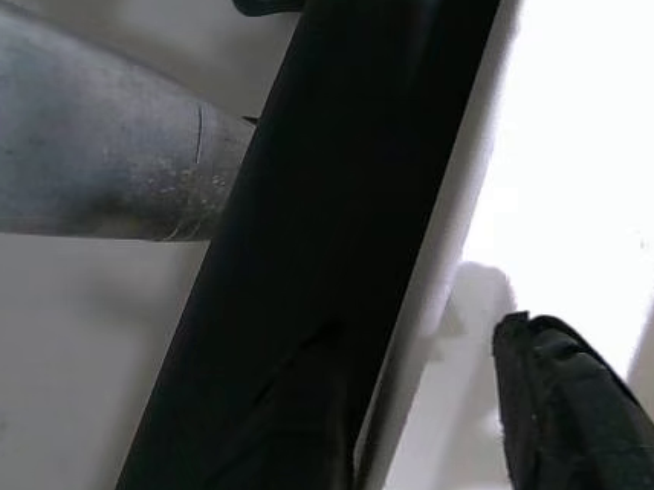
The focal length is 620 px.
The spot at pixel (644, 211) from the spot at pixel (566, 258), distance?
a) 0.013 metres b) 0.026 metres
b)
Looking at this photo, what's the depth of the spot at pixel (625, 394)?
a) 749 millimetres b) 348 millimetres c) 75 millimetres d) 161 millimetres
c)
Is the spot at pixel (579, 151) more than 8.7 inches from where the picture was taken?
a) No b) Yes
a)
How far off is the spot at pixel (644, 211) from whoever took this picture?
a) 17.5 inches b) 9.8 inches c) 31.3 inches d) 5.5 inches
d)
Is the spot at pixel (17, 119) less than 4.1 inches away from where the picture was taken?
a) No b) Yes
a)
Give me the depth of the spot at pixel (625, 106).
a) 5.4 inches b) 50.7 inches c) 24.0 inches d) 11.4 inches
a)
